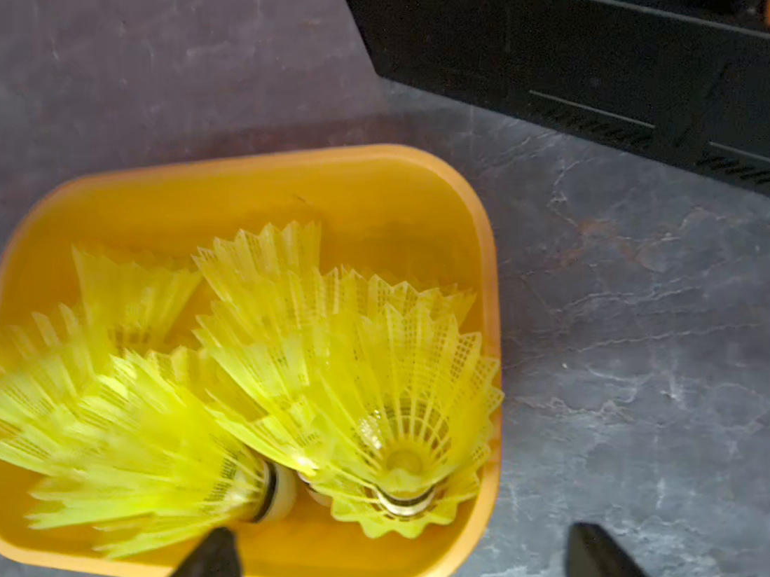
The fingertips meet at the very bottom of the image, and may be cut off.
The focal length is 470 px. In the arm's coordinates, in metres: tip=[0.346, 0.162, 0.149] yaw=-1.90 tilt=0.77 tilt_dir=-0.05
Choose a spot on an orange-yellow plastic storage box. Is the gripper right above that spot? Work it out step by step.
Orange-yellow plastic storage box: at (398, 211)
Going straight down, the gripper lands at: (455, 504)
Offset right in the image ≈ -0.032 m
Offset up in the image ≈ 0.120 m
Image right, in the arm's axes = (cos(yaw), sin(yaw)) = (cos(-1.90), sin(-1.90)) = (-0.323, -0.946)
Image up, in the arm's axes = (-sin(yaw), cos(yaw)) = (0.946, -0.323)
Move = offset right × image right + offset up × image up = -0.032 × (-0.323, -0.946) + 0.120 × (0.946, -0.323) = (0.124, -0.008) m
Target = tip + move = (0.346, 0.162) + (0.124, -0.008) = (0.470, 0.154) m
Length of the move = √(0.124² + (-0.008)²) = 0.124 m
Lined up (within 0.02 m)? 0.124 ≥ 0.02, so no
